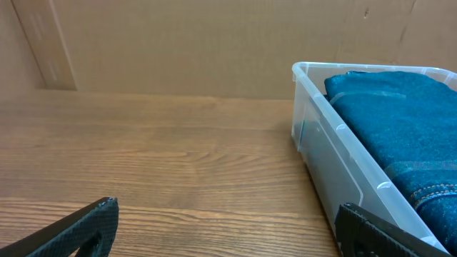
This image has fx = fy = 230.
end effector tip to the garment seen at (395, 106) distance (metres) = 0.29
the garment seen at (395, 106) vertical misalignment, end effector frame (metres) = 0.03 down
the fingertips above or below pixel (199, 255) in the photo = above
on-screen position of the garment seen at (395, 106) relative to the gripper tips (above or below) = above
